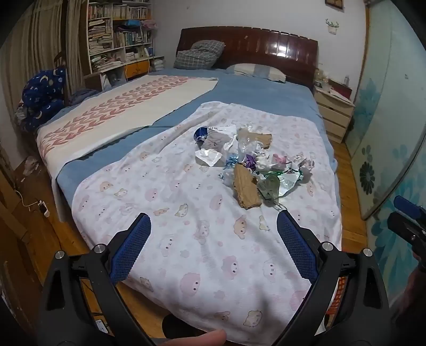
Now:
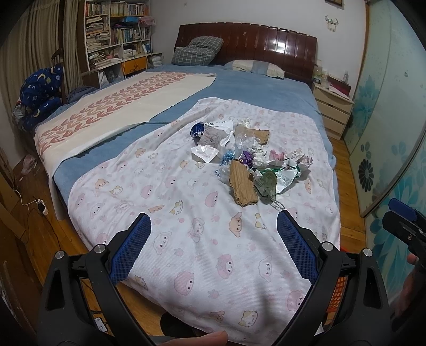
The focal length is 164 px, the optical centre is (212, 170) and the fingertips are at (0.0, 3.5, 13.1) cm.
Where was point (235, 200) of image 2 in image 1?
[239, 203]
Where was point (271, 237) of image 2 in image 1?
[275, 239]
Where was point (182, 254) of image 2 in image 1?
[188, 255]
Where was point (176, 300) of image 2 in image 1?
[181, 301]
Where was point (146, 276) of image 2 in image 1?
[152, 277]
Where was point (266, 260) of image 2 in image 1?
[270, 261]
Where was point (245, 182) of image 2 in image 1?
[248, 185]
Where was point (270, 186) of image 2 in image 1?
[273, 189]
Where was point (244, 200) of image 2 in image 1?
[248, 203]
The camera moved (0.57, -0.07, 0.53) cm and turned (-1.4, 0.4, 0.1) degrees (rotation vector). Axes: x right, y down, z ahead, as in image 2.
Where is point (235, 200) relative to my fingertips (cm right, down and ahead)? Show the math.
Same point in image 1: (239, 203)
Lens distortion: small
With the camera's turn undone = (239, 203) rotated by (1.4, -0.4, -0.1) degrees = (238, 199)
Disparity in x = 238 - 235 = 3 px, too small to triangulate
Depth by eye: about 26.2 cm
Right of the camera = (x - centre x) * depth / focal length = (235 - 212) * 26.2 / 164 = 3.7 cm
Down from the camera = (y - centre y) * depth / focal length = (200 - 170) * 26.2 / 164 = 4.8 cm
From the fingertips = (right, down, depth) - fingertips = (3.7, 4.8, 26.2) - (0.0, 3.5, 13.1) = (3.7, 1.3, 13.1) cm
Would closing now pinch that exact spot? no
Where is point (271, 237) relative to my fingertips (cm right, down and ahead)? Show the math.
Same point in image 1: (275, 239)
Lens distortion: too large to triangulate
Depth by eye: about 20.3 cm
Right of the camera: about 8.1 cm
Down from the camera: about 9.3 cm
From the fingertips = (right, down, depth) - fingertips = (8.1, 9.3, 20.3) - (0.0, 3.5, 13.1) = (8.1, 5.8, 7.2) cm
Would closing now pinch that exact spot? no
